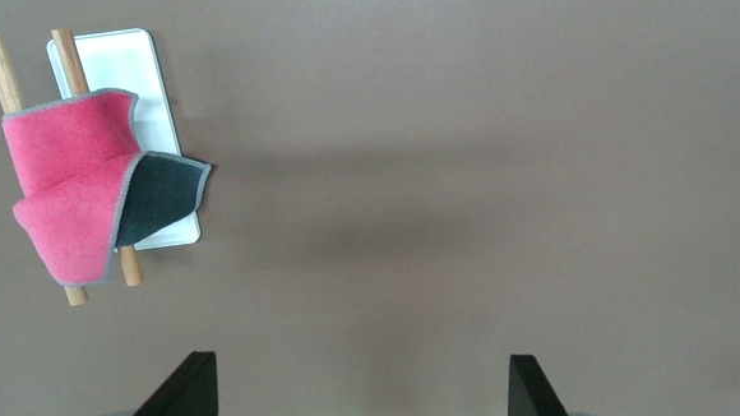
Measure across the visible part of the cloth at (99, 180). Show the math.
Physical span ≈ 14.4 cm
Endpoints: (42, 106), (143, 237)
Span in pixels = √((143 - 42)² + (237 - 106)²) = 165 px
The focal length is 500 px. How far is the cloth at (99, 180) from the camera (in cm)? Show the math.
Distance from the camera = focal length · physical span / span in pixels = 500 · 14.4 / 165 = 43.6 cm
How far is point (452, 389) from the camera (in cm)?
64.7
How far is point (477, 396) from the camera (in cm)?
65.0
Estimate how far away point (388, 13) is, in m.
0.514
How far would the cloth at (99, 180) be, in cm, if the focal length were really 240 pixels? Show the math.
Distance from the camera = focal length · physical span / span in pixels = 240 · 14.4 / 165 = 20.9 cm
